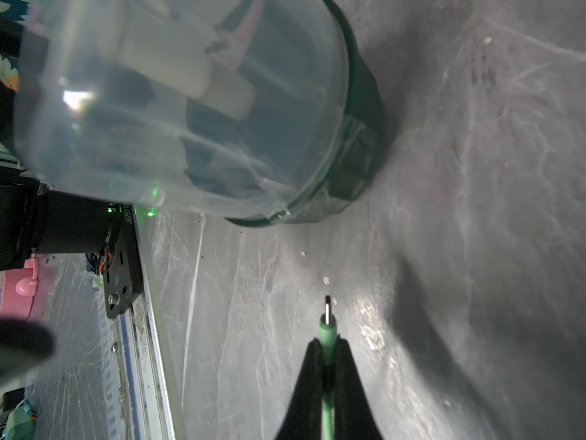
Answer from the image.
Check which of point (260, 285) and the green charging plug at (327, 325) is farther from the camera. point (260, 285)
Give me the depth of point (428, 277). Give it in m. 0.103 meters
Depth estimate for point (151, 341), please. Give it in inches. 10.1 inches
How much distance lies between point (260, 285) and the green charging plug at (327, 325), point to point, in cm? 8.7 centimeters
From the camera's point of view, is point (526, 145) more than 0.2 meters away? no
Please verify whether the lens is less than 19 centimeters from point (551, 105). yes
